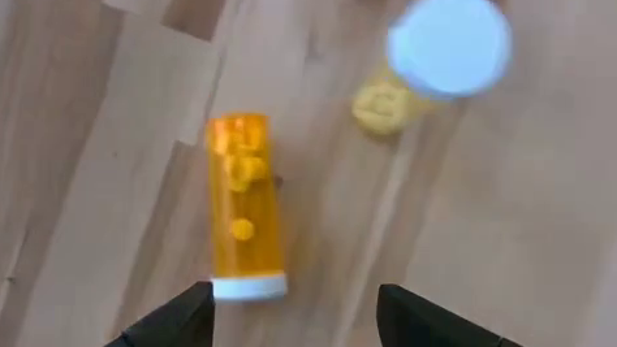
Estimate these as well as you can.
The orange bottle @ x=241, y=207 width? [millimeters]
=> Somewhere near 24 millimeters.
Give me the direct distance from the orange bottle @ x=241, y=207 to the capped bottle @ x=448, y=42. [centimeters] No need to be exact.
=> About 8 centimeters, straight-line.
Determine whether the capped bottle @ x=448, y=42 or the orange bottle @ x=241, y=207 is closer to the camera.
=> The closer one is the capped bottle.
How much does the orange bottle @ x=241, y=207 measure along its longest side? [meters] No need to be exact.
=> I'd guess 0.06 meters.
